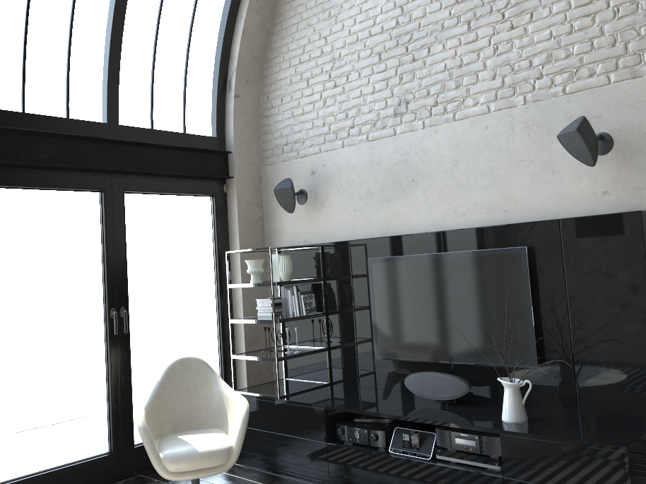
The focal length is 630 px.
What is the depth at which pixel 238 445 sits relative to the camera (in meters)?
4.05

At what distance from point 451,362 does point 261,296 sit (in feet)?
6.96

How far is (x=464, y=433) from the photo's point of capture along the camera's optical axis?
3.74 metres

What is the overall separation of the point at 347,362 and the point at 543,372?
1.67 metres

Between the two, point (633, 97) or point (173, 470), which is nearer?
point (633, 97)

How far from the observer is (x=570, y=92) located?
389 cm

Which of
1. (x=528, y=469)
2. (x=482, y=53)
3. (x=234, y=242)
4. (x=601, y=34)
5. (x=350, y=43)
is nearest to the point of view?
(x=528, y=469)

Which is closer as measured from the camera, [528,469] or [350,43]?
[528,469]

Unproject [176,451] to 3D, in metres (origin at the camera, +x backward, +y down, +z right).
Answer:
(-3.98, 1.30, -0.91)

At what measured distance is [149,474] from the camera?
16.5 feet

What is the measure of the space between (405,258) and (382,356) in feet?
2.57

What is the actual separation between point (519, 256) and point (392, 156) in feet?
4.48

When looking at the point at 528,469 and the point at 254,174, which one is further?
the point at 254,174

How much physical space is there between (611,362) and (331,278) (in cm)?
228

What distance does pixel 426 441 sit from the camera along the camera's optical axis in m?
3.99

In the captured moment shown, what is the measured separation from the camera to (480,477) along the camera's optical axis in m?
3.62

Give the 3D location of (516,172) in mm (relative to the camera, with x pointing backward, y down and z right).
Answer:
(-4156, -470, 1299)

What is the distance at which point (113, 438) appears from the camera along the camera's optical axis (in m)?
4.88

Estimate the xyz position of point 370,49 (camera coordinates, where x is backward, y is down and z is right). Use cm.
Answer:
(-502, -157, 38)

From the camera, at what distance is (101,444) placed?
606cm

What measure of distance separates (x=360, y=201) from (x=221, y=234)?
141 cm

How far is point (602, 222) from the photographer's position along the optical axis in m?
3.69

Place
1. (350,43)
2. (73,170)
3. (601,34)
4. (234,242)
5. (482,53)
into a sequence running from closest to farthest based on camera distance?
1. (601,34)
2. (482,53)
3. (73,170)
4. (350,43)
5. (234,242)
